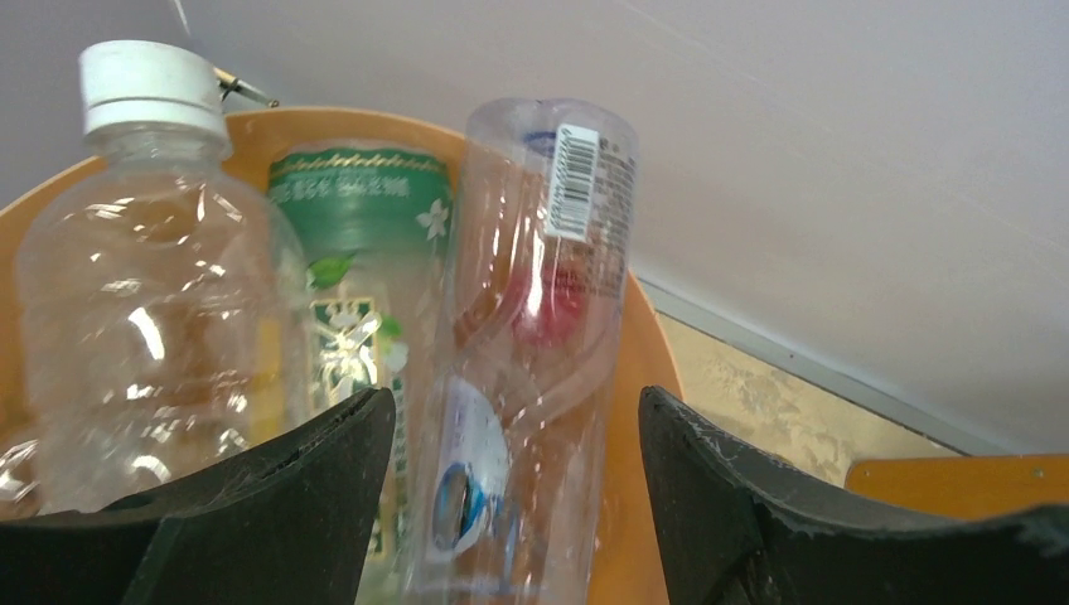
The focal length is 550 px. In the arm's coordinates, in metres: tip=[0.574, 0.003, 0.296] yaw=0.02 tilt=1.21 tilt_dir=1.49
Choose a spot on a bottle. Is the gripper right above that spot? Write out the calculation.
Bottle: pixel (161, 259)
Going straight down, the gripper lands at: (503, 405)
Offset right in the image: about -0.093 m
Offset up in the image: about 0.031 m
Image right, in the arm's axes = (cos(yaw), sin(yaw)) = (cos(0.02), sin(0.02)) = (1.000, 0.020)
Image up, in the arm's axes = (-sin(yaw), cos(yaw)) = (-0.020, 1.000)
Move = offset right * image right + offset up * image up = -0.093 * (1.000, 0.020) + 0.031 * (-0.020, 1.000) = (-0.094, 0.029) m
New position = tip + move = (0.574, 0.003) + (-0.094, 0.029) = (0.480, 0.032) m
Length of the move = sqrt((-0.094)^2 + 0.029^2) = 0.098 m
Lined up (within 0.02 m)? 0.098 >= 0.02, so no
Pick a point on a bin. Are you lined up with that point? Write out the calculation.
Bin: pixel (269, 131)
Going straight down, the gripper lands at: (503, 405)
Offset right in the image: about -0.080 m
Offset up in the image: about 0.087 m
Image right, in the arm's axes = (cos(yaw), sin(yaw)) = (cos(0.02), sin(0.02)) = (1.000, 0.020)
Image up, in the arm's axes = (-sin(yaw), cos(yaw)) = (-0.020, 1.000)
Move = offset right * image right + offset up * image up = -0.080 * (1.000, 0.020) + 0.087 * (-0.020, 1.000) = (-0.082, 0.085) m
New position = tip + move = (0.574, 0.003) + (-0.082, 0.085) = (0.492, 0.088) m
Length of the move = sqrt((-0.082)^2 + 0.085^2) = 0.118 m
Lined up (within 0.02 m)? 0.118 >= 0.02, so no
